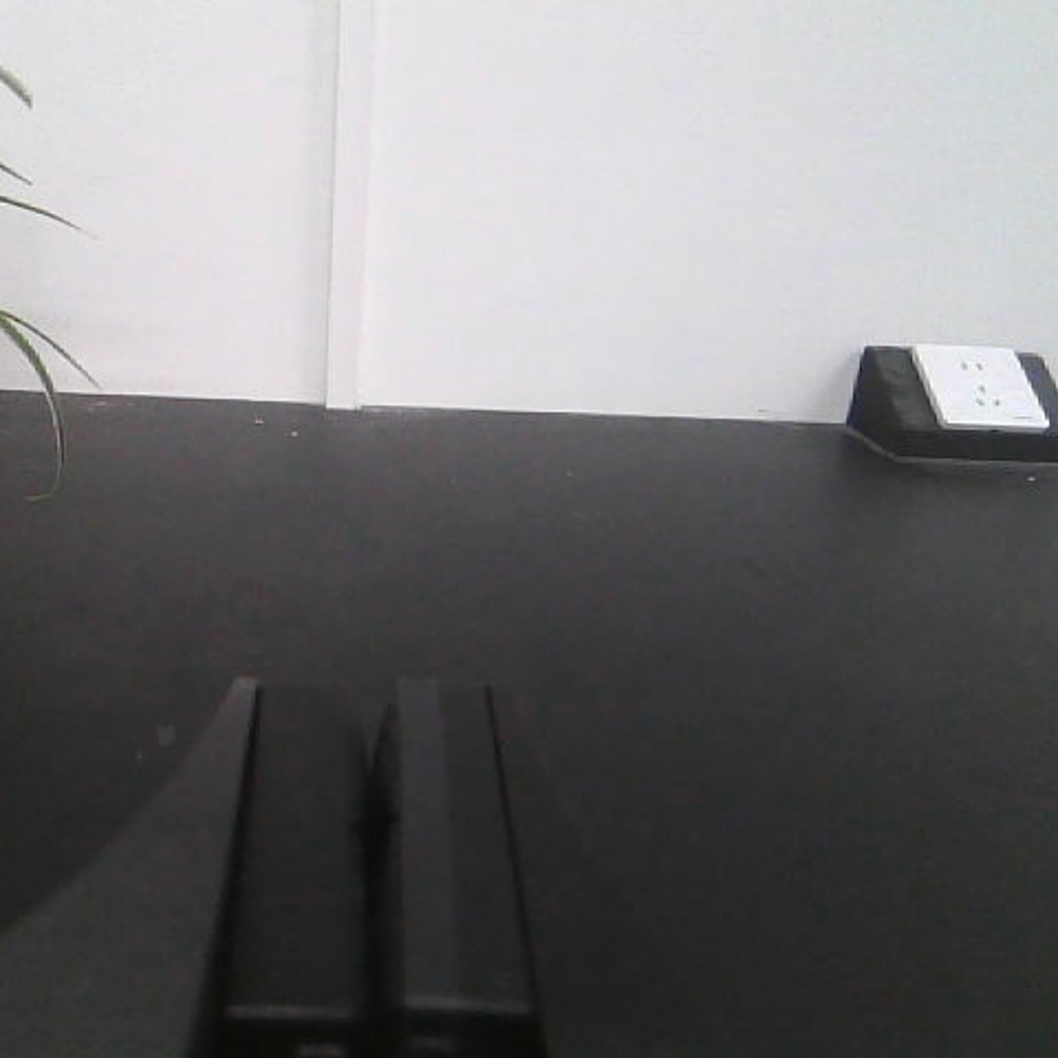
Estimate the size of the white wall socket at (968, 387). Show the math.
Actual size ~ 8.8 cm
Opposite edges: (925, 386), (1033, 389)
Size in the image = sqrt((1033 - 925)**2 + (389 - 386)**2) = 108 px
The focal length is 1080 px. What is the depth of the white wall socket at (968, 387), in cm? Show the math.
Distance = focal length * actual size / size in the image = 1080 * 8.8 / 108 = 88.0 cm
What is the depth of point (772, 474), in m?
0.80
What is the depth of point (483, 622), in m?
0.56
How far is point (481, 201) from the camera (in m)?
0.85
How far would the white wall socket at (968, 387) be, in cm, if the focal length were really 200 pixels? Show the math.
Distance = focal length * actual size / size in the image = 200 * 8.8 / 108 = 16.3 cm
